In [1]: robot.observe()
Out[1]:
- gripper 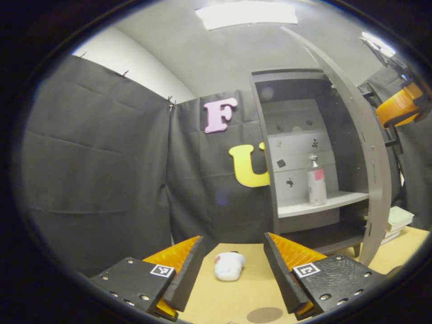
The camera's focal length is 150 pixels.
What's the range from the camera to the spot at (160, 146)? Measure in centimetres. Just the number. 115.5
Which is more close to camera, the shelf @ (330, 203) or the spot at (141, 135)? shelf @ (330, 203)
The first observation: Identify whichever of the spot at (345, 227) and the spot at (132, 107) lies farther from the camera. spot at (132, 107)
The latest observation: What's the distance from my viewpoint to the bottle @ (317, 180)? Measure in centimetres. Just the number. 40.0
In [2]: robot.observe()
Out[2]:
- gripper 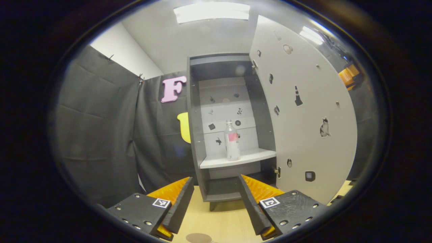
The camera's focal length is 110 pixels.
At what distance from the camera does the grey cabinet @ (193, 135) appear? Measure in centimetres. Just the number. 43.6
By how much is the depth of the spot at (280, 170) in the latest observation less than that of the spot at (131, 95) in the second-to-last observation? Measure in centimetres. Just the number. 55.2
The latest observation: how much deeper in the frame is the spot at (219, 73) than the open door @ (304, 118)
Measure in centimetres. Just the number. 49.9
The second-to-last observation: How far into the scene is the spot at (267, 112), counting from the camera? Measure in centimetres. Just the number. 79.8
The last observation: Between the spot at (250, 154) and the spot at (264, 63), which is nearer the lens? spot at (264, 63)
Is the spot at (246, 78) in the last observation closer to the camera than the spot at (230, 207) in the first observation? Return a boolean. true
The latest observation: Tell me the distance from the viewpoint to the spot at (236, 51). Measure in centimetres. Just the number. 53.4
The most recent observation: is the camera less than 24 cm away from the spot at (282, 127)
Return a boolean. false
